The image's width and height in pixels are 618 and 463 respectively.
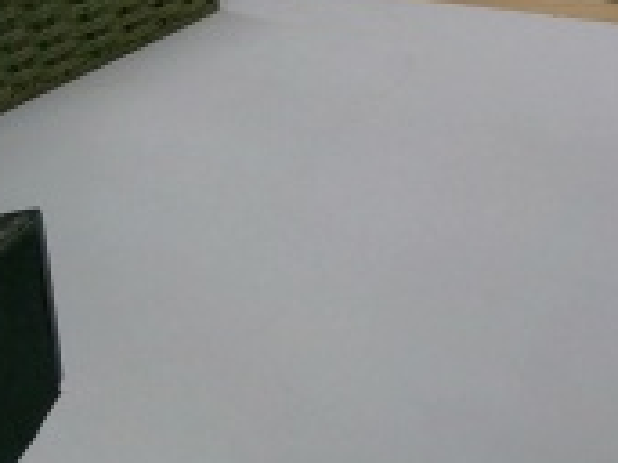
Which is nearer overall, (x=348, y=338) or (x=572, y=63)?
(x=348, y=338)

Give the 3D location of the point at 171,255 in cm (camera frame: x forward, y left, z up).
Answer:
(31.4, 5.3, -0.9)

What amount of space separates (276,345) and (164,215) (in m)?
0.103

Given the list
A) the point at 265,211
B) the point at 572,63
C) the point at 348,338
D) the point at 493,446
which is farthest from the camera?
the point at 572,63

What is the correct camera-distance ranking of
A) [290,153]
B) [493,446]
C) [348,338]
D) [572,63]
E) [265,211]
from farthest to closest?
[572,63], [290,153], [265,211], [348,338], [493,446]

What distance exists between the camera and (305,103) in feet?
1.366

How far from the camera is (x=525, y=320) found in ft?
0.832

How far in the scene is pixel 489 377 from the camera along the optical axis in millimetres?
235

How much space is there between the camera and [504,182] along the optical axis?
325 mm

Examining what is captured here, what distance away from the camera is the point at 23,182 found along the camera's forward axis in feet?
1.251

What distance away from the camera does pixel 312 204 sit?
33.0cm

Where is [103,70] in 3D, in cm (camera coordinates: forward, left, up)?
(49.6, 12.8, 10.1)

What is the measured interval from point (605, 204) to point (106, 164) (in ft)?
0.754

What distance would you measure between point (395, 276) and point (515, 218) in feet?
0.187

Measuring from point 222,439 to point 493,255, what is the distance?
0.388 ft

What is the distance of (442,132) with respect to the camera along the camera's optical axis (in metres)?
0.368

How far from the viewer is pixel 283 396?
0.790ft

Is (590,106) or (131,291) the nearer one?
(131,291)

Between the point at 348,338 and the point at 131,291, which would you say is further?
the point at 131,291

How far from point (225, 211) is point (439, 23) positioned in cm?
23.4

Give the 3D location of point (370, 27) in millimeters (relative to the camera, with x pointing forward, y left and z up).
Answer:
(499, -40, 132)

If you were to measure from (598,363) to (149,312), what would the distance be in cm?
15.2

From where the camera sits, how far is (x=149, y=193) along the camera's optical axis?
35.6cm
